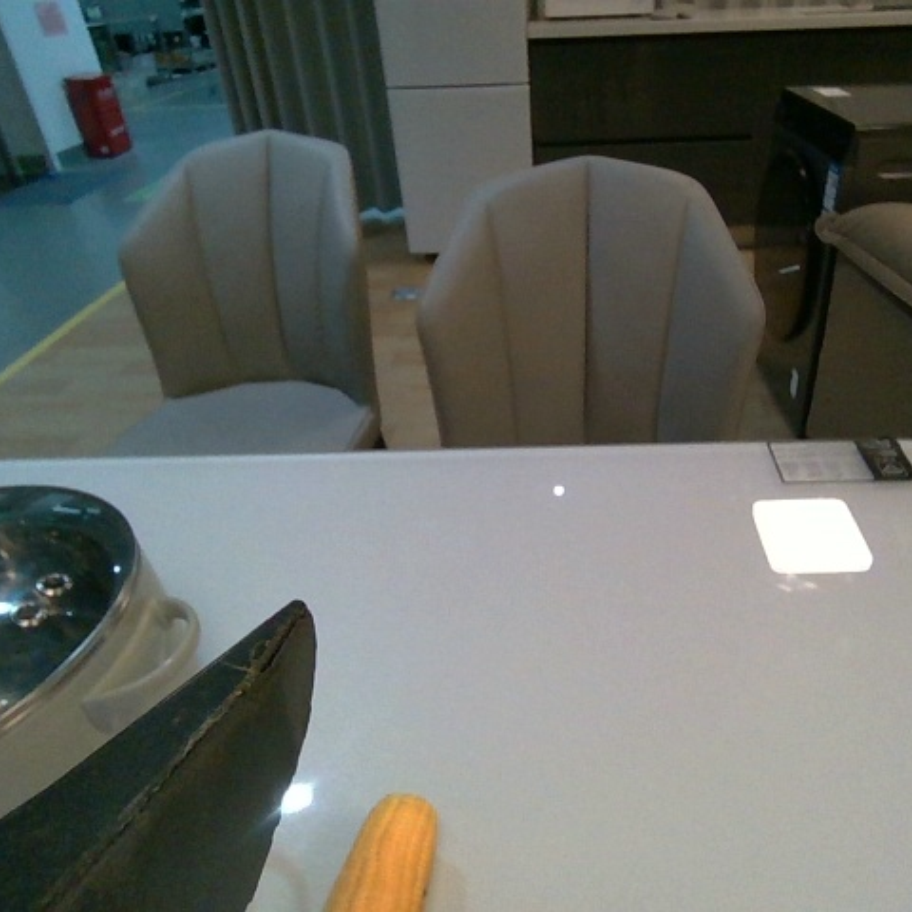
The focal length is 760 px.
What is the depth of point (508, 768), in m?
0.486
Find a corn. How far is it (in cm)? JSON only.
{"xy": [382, 854], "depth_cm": 38.3}
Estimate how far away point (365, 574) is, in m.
0.650
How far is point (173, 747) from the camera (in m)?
0.071
